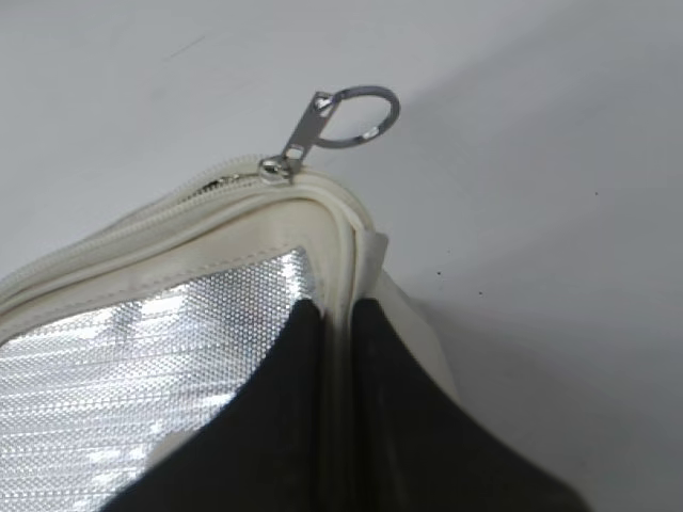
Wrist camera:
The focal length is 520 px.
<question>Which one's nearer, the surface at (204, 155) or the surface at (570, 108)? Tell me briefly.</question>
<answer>That's the surface at (570, 108).</answer>
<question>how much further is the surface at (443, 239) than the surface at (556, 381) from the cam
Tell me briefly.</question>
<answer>Roughly 0.037 m.</answer>
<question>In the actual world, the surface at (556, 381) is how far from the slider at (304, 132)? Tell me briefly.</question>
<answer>My estimate is 0.176 m.</answer>
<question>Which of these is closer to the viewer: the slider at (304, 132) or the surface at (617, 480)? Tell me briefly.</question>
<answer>That's the surface at (617, 480).</answer>
